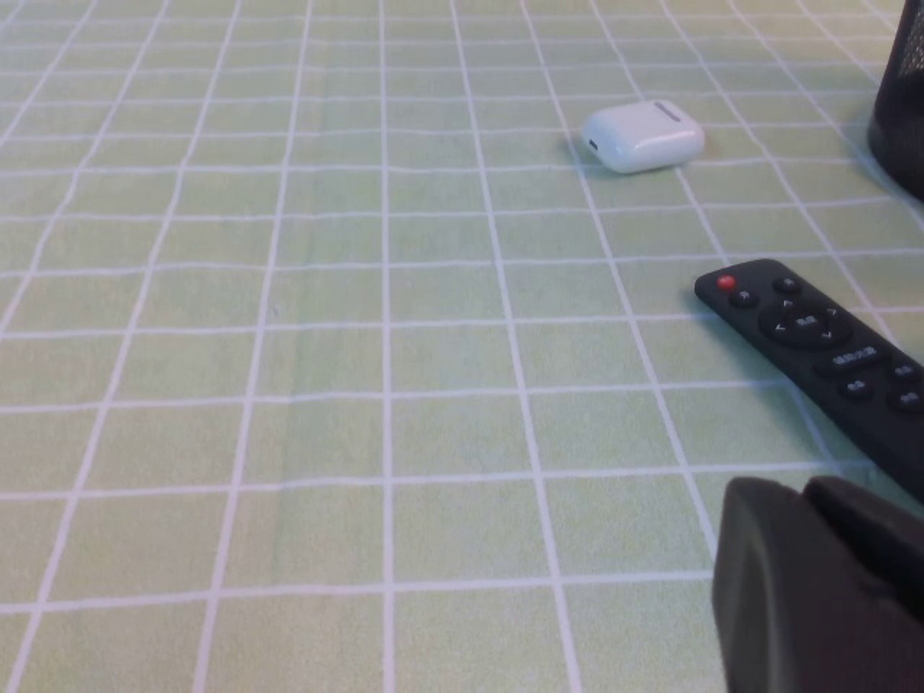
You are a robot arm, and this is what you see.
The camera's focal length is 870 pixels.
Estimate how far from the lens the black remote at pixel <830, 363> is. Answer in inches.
11.7 inches.
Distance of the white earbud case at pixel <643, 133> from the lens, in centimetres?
41.8 centimetres.
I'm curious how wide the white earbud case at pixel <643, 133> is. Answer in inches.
2.1 inches.
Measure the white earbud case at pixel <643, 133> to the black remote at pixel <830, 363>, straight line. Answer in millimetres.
166 millimetres.
